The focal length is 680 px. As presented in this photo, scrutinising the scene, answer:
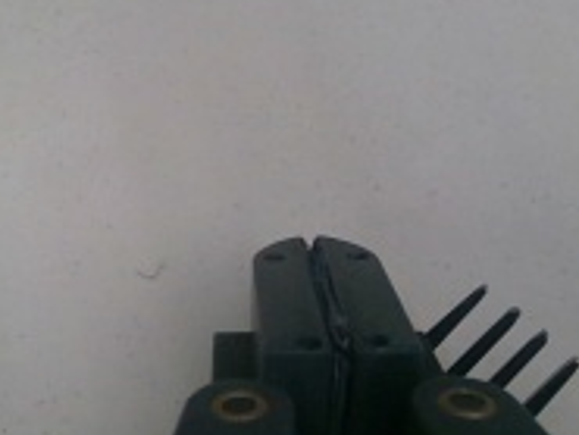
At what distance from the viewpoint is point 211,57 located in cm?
13.3

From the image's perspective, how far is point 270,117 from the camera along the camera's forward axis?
0.130 metres

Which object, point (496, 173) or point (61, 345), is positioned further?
point (496, 173)

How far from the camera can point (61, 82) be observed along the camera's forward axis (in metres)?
0.127

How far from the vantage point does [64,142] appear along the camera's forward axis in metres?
0.123

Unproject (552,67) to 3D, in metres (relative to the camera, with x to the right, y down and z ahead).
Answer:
(0.053, -0.030, 0.142)

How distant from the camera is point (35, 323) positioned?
0.366 feet

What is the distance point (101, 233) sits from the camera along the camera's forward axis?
118mm

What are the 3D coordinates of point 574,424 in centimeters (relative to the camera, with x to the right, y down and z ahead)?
(4.9, 3.6, 11.8)

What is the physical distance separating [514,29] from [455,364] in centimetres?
7.2

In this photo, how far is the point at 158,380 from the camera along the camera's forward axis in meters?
0.111

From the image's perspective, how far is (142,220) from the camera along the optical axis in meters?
0.120

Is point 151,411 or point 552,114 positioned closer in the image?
point 151,411

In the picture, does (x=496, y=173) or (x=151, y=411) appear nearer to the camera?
(x=151, y=411)

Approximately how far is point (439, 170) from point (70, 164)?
6.9cm

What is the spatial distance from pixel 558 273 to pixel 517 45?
0.158ft

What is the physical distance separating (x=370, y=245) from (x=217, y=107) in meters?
0.039

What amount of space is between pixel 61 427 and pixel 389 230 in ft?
0.218

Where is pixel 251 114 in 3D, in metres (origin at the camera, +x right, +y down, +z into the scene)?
(-0.007, -0.019, 0.130)

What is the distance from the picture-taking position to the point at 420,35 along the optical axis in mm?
141

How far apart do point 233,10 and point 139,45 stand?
0.020 meters
